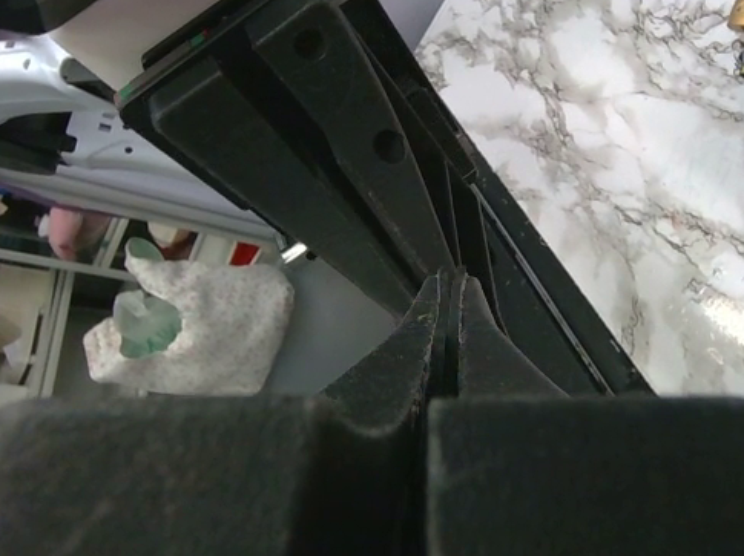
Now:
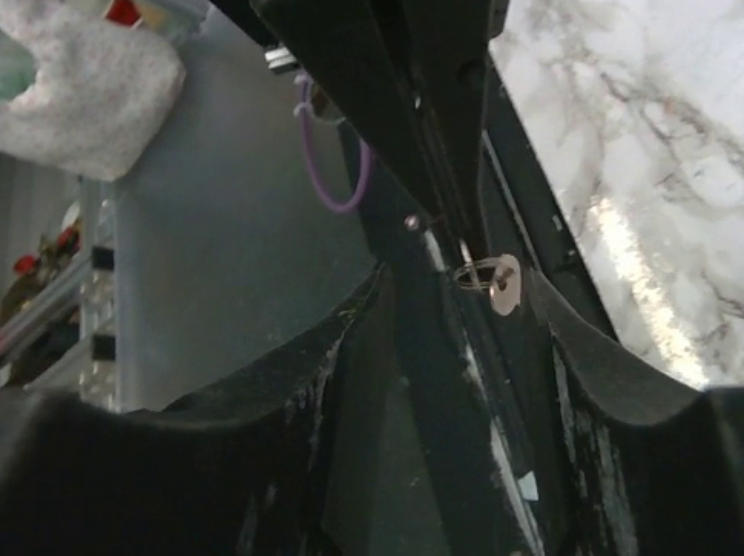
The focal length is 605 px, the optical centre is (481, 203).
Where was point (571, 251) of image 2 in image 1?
[632, 369]
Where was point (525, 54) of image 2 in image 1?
[550, 205]
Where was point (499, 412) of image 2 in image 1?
hidden
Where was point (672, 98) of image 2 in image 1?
[676, 212]
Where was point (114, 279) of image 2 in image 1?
hidden
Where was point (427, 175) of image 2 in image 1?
moved
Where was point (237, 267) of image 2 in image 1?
hidden
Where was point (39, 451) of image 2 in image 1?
on the gripper
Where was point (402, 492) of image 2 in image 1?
out of view
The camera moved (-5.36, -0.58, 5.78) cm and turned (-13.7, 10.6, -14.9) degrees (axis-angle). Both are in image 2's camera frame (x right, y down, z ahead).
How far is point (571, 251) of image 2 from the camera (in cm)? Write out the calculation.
Same point in image 1: (632, 369)
Lens distortion: small
Without the rotation = (632, 369) rotated by (13.7, -10.6, 14.9) degrees = (488, 236)
Disparity in x = 488 - 571 = -83 px
Pixels from centre = 488 - 481 = 7 px
Depth = (focal length × move right - pixels from centre × move ahead) / disparity = (605 × (-5.36) - 7 × 5.78) / (-83) = (-3242.8 - 40.46) / (-83) = -3283.26 / (-83) = 39.6 cm
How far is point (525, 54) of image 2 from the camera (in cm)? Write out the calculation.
Same point in image 1: (550, 205)
Lens distortion: small
Without the rotation = (550, 205) rotated by (13.7, -10.6, 14.9) degrees = (455, 63)
Disparity in x = 455 - 525 = -70 px
Pixels from centre = 455 - 481 = -26 px
Depth = (focal length × move right - pixels from centre × move ahead) / disparity = (605 × (-5.36) - (-26) × 5.78) / (-70) = (-3242.8 - (-150.28)) / (-70) = -3092.52 / (-70) = 44.2 cm
